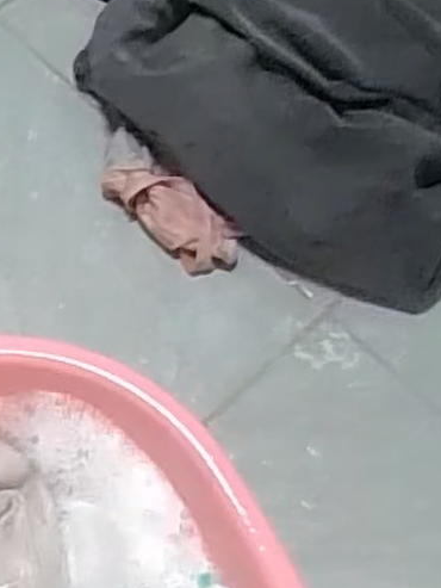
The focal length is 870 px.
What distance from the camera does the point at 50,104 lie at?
72.8cm

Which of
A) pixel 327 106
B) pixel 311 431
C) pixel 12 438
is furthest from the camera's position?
pixel 327 106

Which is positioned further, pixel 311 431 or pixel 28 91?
pixel 28 91

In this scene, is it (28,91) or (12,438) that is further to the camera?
(28,91)

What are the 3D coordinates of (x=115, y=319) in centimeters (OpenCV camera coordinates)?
(-7.8, 1.8, 63.8)

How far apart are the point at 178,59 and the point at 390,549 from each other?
380 mm

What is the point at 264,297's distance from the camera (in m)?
0.66

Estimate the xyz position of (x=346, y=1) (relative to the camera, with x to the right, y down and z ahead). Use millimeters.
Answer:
(102, -240, 718)

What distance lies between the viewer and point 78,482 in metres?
0.49

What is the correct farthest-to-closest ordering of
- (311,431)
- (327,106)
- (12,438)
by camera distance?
(327,106)
(311,431)
(12,438)

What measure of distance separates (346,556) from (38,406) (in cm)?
22.5

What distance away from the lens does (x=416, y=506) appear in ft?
1.95

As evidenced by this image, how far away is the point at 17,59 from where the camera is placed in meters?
0.75

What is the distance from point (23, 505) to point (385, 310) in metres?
0.30

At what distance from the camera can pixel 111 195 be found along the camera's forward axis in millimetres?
669

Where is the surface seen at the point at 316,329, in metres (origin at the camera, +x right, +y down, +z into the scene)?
(0.069, 0.026, 0.649)

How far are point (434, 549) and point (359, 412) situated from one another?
0.323ft

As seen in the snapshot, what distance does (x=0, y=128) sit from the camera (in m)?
0.70

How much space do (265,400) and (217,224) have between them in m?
0.13

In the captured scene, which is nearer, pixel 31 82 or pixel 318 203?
pixel 318 203

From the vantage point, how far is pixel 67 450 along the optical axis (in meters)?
0.49

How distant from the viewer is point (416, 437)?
2.025 ft

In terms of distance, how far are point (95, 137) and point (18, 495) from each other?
324 mm
